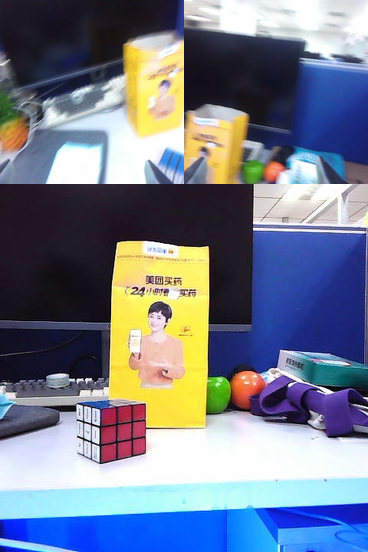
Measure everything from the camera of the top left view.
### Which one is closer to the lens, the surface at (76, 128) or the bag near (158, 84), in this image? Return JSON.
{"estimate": "bag near (158, 84)"}

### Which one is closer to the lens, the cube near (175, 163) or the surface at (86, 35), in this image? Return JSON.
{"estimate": "cube near (175, 163)"}

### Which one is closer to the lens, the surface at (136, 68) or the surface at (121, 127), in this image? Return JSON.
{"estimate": "surface at (136, 68)"}

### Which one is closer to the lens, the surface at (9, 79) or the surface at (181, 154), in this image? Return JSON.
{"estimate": "surface at (181, 154)"}

